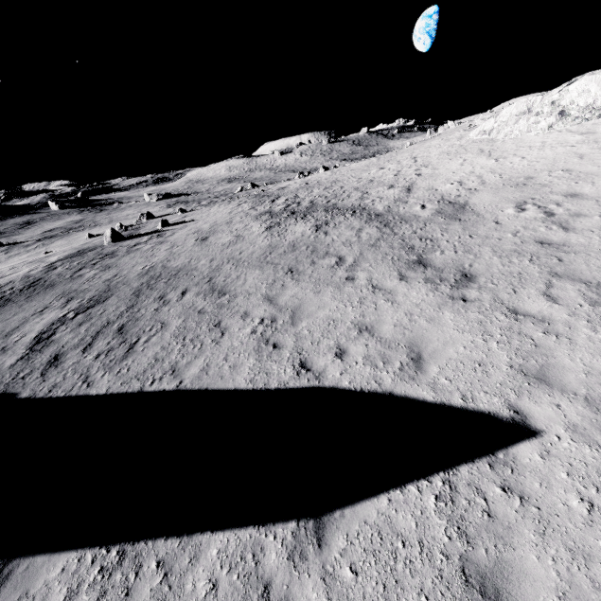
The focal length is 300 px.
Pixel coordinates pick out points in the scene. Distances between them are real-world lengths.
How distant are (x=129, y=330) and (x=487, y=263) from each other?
13130 mm

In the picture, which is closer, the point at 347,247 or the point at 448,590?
the point at 448,590

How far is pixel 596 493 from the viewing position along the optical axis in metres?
4.58

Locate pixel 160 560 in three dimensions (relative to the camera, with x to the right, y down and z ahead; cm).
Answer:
(-237, 440, 512)

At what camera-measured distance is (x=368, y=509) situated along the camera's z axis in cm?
512

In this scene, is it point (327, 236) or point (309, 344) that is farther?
point (327, 236)

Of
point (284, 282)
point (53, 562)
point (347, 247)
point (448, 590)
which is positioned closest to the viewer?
point (448, 590)

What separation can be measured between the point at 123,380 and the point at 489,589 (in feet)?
31.3

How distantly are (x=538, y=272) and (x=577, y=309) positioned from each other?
6.45 ft

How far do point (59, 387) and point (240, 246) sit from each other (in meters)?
10.5

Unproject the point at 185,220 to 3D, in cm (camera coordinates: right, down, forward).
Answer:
(-1114, -785, 2951)

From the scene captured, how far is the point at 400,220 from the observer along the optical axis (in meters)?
15.3

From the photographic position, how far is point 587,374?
6160mm

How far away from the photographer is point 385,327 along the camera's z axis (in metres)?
8.85

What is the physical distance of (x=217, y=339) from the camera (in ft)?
33.0

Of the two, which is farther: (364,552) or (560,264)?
(560,264)

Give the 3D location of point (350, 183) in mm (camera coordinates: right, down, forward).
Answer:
(4666, -10925, 28142)

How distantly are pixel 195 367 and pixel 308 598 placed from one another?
6178 mm

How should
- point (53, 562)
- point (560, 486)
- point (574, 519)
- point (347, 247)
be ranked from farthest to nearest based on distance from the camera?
point (347, 247) > point (53, 562) > point (560, 486) > point (574, 519)

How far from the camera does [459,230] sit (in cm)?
1274

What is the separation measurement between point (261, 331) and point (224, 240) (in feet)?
34.7

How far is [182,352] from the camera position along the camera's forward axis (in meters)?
9.82

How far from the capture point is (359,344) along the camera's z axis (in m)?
8.48
